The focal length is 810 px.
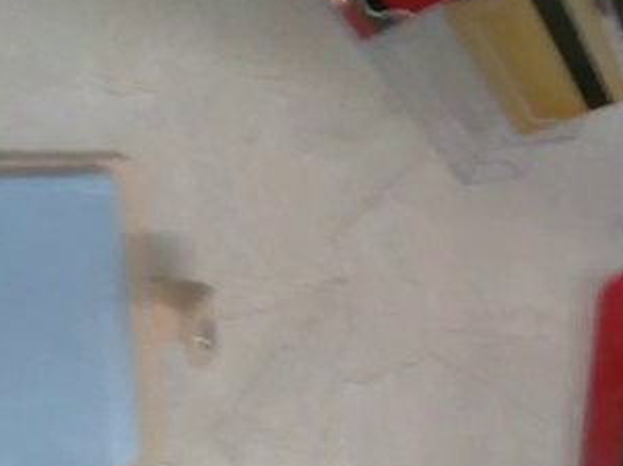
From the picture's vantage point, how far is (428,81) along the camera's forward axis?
38.8 cm

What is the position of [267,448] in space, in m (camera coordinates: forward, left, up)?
(0.326, 0.018, -0.088)

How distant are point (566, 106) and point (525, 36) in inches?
1.77

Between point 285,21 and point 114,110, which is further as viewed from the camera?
point 285,21

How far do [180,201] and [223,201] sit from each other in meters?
0.019

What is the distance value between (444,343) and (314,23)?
0.563ft

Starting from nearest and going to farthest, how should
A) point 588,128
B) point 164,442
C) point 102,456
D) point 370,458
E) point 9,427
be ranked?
point 9,427 < point 102,456 < point 164,442 < point 370,458 < point 588,128

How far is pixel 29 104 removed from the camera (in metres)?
0.254

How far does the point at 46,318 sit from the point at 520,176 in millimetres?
291

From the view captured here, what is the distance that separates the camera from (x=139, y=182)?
0.921ft

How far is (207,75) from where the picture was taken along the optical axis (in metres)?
0.298

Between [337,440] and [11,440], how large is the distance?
155 mm

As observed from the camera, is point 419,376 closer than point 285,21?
No

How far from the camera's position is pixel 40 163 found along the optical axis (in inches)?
10.10

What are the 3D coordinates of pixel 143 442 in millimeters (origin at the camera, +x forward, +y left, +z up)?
(284, 58, -73)

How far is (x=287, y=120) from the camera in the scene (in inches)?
12.87

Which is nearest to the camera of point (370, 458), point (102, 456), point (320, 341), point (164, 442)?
point (102, 456)

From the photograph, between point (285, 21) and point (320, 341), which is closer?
point (285, 21)

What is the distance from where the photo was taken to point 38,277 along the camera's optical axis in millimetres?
247

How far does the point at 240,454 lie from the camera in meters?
0.316

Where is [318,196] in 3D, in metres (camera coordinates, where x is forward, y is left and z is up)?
(0.341, -0.004, 0.014)

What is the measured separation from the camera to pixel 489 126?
427mm

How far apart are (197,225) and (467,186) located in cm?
17.2
